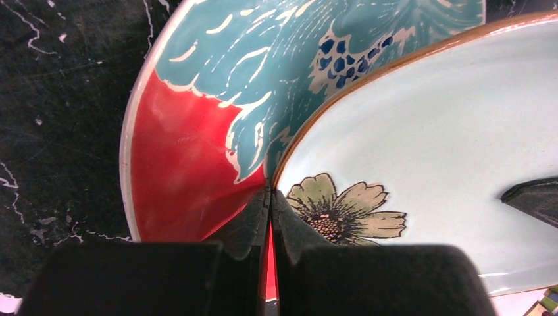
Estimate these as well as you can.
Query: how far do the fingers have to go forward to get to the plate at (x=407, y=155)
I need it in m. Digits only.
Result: 0.011
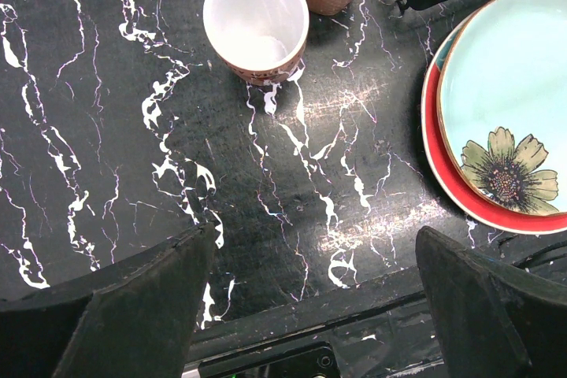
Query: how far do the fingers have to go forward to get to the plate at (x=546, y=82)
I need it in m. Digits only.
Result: 0.191
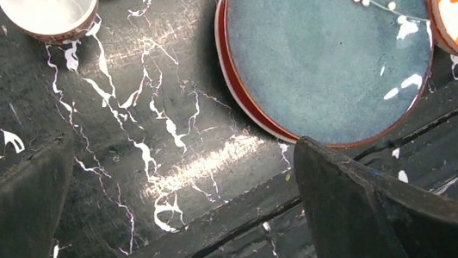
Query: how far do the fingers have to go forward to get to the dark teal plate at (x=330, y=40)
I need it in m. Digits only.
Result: 0.187
